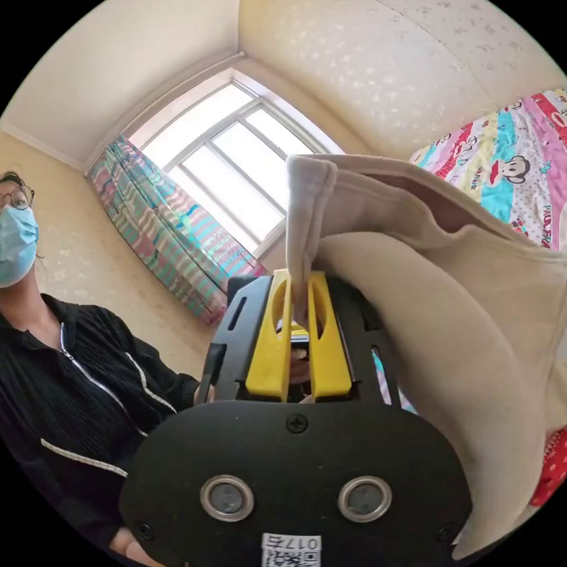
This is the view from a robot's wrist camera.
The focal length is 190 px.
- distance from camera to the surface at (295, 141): 193 cm.
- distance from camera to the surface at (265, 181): 205 cm.
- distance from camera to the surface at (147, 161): 148 cm.
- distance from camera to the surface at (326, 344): 7 cm.
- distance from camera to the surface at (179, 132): 168 cm.
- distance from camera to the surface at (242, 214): 204 cm.
